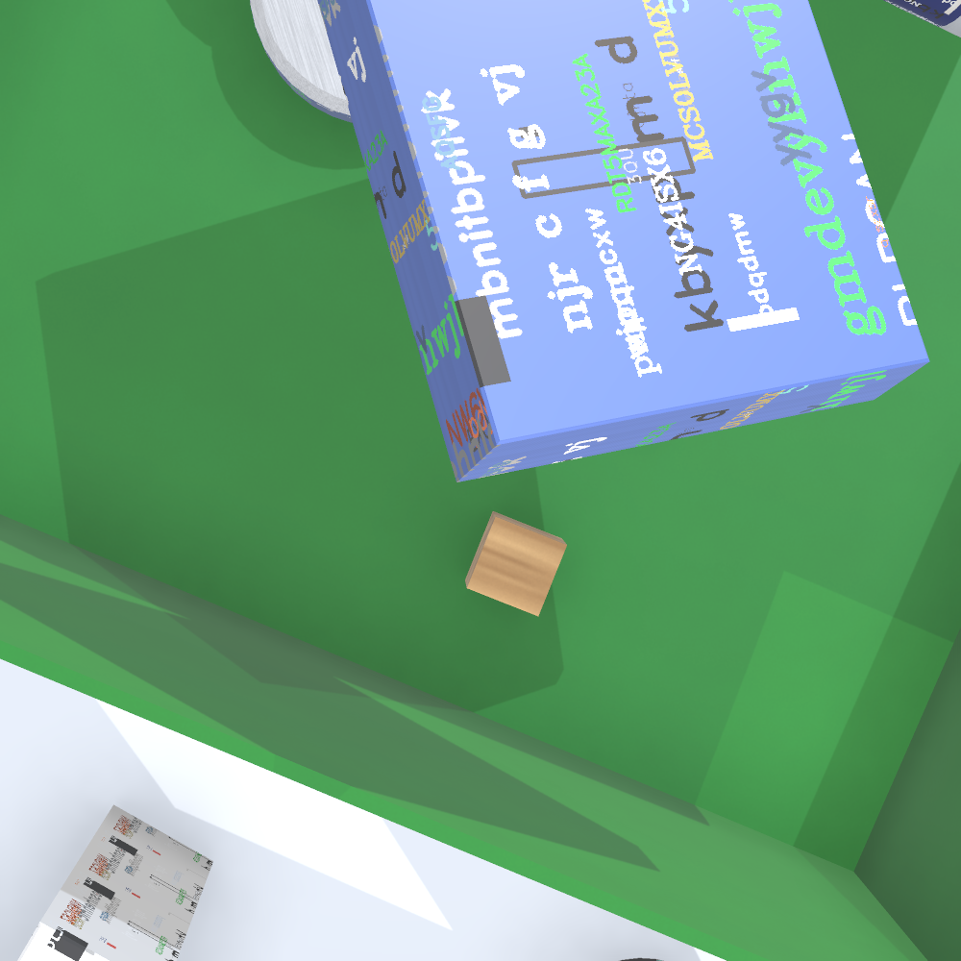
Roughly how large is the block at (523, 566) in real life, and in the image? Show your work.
True span ~ 2.7 cm
Opposite edges: (477, 548), (552, 578)
Span in pixels = sqrt((552 - 477)**2 + (578 - 548)**2) = 81 px
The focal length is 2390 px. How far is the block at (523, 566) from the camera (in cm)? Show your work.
Depth = focal length * true span / span in pixels = 2390 * 2.7 / 81 = 79.7 cm
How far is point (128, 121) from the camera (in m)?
0.806
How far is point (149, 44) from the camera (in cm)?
80.5
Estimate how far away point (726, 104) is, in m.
0.619
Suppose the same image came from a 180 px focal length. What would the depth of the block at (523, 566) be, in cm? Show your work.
Depth = focal length * true span / span in pixels = 180 * 2.7 / 81 = 6.0 cm
